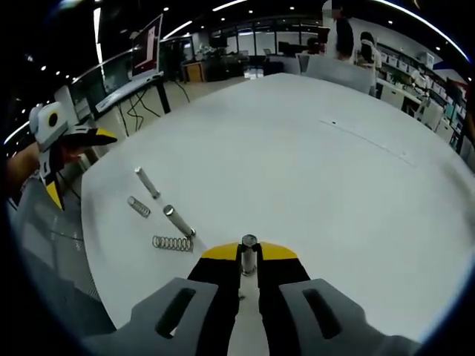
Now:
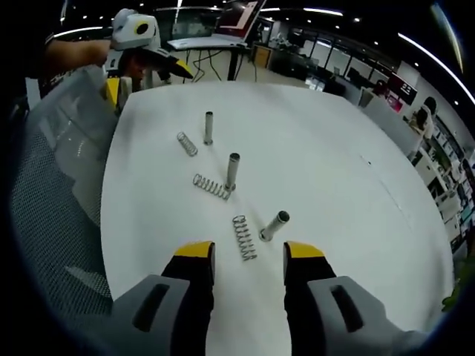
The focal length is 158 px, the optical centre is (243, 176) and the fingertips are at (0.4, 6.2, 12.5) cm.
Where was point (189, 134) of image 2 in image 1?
[137, 195]
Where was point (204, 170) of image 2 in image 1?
[161, 227]
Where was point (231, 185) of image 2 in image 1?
[190, 233]
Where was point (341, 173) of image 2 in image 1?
[307, 152]
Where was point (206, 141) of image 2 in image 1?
[154, 195]
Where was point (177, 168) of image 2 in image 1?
[138, 234]
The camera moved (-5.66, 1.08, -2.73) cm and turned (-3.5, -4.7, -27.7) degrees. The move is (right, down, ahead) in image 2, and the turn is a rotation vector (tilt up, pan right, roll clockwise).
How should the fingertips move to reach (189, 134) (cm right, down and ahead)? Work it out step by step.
Same point in image 1: (137, 195)
Lens distortion: too large to triangulate
Depth by eye ~ 27.2 cm
Right of the camera ~ -9.9 cm
Down from the camera ~ -7.8 cm
Offset = (right, down, depth) - fingertips = (-9.9, -7.8, 27.2) - (0.4, 6.2, 12.5) = (-10.3, -14.0, 14.7) cm
Between the fingers? no
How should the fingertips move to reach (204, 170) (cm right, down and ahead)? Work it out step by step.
Same point in image 1: (161, 227)
Lens distortion: too large to triangulate
Depth by eye ~ 22.5 cm
Right of the camera ~ -5.7 cm
Down from the camera ~ -0.8 cm
Offset = (right, down, depth) - fingertips = (-5.7, -0.8, 22.5) - (0.4, 6.2, 12.5) = (-6.1, -7.0, 10.0) cm
Between the fingers? no
